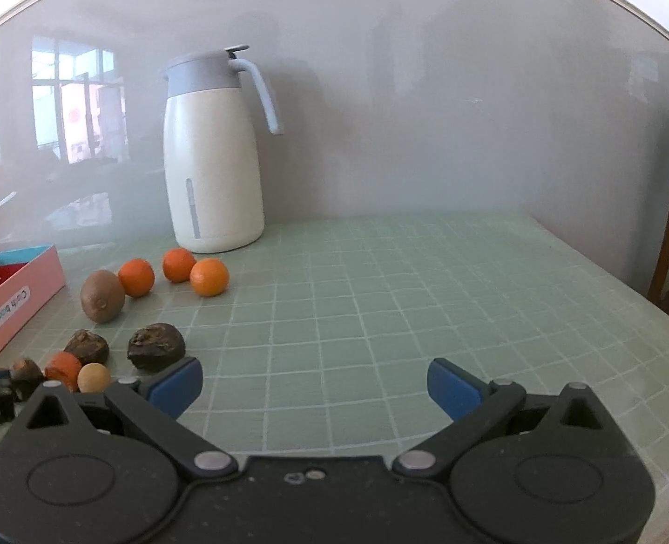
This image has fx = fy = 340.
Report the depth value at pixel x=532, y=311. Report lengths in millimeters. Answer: about 289 millimeters
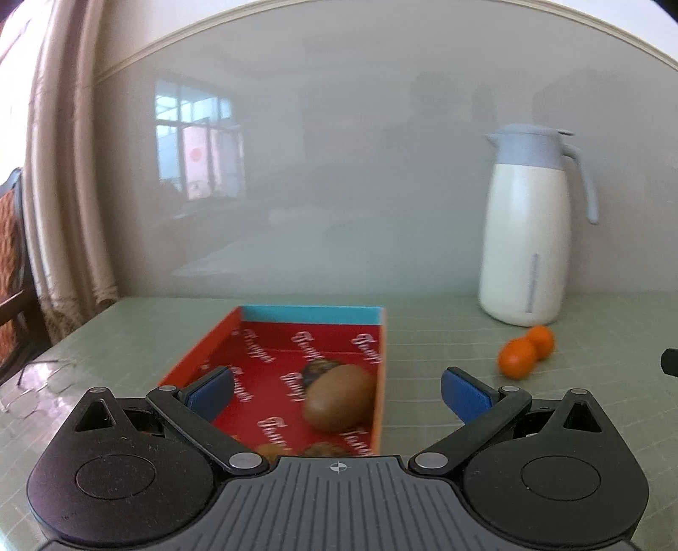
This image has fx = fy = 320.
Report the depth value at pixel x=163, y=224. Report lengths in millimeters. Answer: about 562 millimeters
